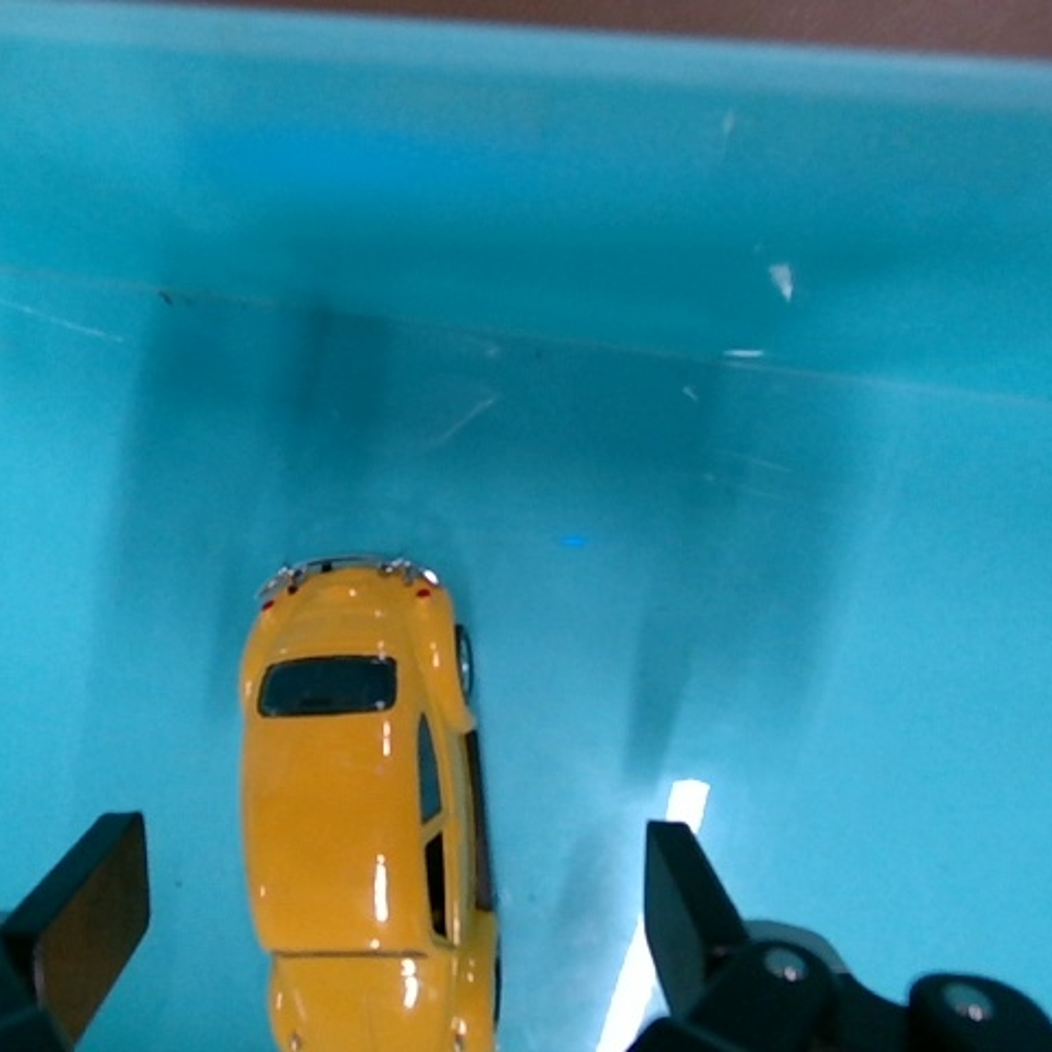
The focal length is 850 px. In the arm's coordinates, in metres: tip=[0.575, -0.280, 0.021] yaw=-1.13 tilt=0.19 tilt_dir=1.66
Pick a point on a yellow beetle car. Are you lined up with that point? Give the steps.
Yellow beetle car: pixel (362, 825)
Where the gripper would land: (403, 838)
Offset right in the picture ≈ -0.003 m
Offset up in the picture ≈ 0.008 m
Picture right, in the arm's axes = (cos(yaw), sin(yaw)) = (cos(-1.13), sin(-1.13)) = (0.427, -0.904)
Picture up, in the arm's axes = (-sin(yaw), cos(yaw)) = (0.904, 0.427)
Move = offset right × picture right + offset up × picture up = -0.003 × (0.427, -0.904) + 0.008 × (0.904, 0.427) = (0.006, 0.006) m
Goal = tip + move = (0.575, -0.280) + (0.006, 0.006) = (0.581, -0.274) m
Distance to move = √(0.006² + 0.006²) = 0.008 m
Lined up (within 0.02 m)? 0.008 < 0.02, so yes
